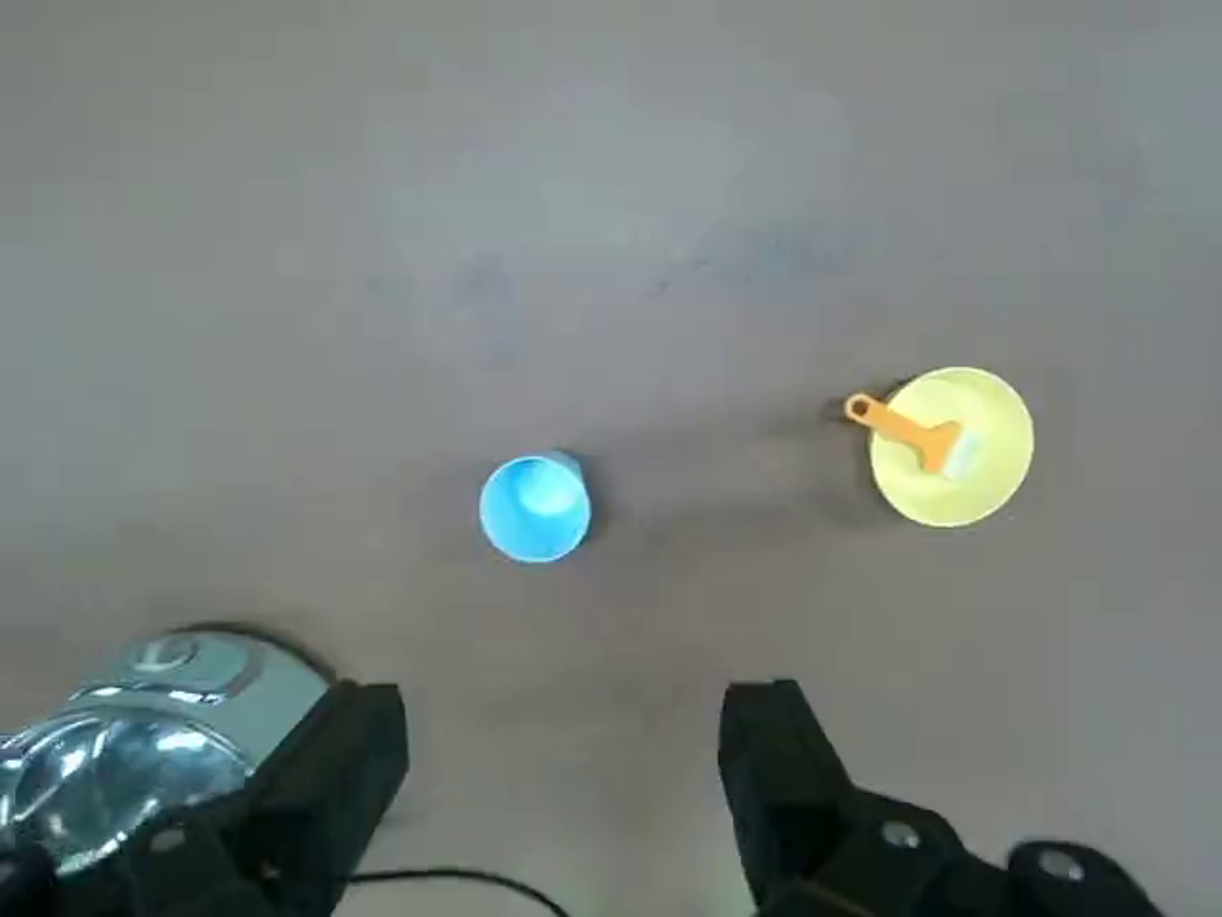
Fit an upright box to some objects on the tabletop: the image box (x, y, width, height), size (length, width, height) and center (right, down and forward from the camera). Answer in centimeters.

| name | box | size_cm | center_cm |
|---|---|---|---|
| yellow bowl | [869, 367, 166, 160] | [11.4, 10.8, 4.0] | [25.5, -1.0, 56.1] |
| blue cup | [479, 451, 113, 113] | [8.0, 7.2, 7.0] | [-5.3, 3.3, 56.2] |

